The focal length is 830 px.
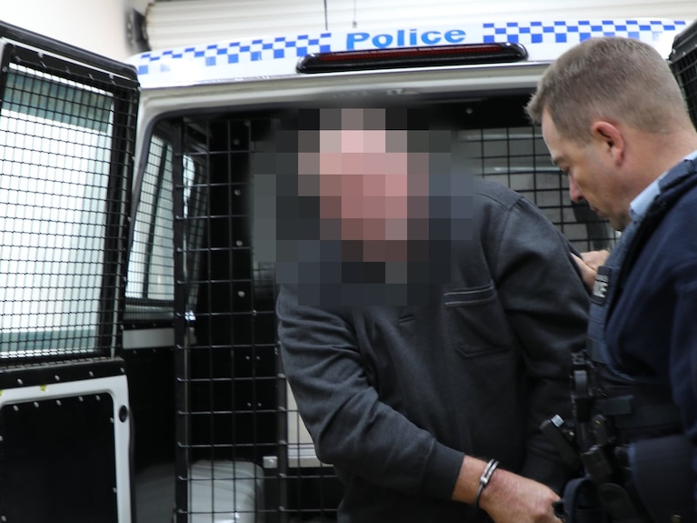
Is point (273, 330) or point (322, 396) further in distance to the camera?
point (273, 330)

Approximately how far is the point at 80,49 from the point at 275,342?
1.07 meters

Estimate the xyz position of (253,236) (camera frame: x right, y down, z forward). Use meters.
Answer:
(-0.30, -0.08, 2.57)

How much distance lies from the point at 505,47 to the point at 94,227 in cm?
129

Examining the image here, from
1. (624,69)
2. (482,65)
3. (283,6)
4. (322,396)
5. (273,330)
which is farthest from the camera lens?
(283,6)

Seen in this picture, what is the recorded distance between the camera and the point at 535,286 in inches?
70.0

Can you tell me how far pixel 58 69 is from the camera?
2222 mm

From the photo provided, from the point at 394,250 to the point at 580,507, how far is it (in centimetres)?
64

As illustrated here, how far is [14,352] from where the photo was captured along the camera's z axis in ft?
7.27

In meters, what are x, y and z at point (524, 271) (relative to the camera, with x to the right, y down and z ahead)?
(0.38, 0.02, 1.79)

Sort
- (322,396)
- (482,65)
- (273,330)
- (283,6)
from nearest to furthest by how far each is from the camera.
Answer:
1. (322,396)
2. (482,65)
3. (273,330)
4. (283,6)

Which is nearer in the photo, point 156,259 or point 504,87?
point 504,87

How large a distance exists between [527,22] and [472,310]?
1129 millimetres

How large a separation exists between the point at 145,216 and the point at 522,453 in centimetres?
152

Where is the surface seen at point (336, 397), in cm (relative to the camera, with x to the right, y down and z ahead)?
(-3, 29, 176)

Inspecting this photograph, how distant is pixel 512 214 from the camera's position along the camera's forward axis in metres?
1.82

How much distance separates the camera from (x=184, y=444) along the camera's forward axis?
2498 millimetres

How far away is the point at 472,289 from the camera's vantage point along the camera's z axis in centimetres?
178

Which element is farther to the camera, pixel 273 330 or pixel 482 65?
pixel 273 330

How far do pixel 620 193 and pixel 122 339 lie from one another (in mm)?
1548

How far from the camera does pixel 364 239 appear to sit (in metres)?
1.79

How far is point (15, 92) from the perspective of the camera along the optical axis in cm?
215

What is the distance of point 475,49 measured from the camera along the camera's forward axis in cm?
236
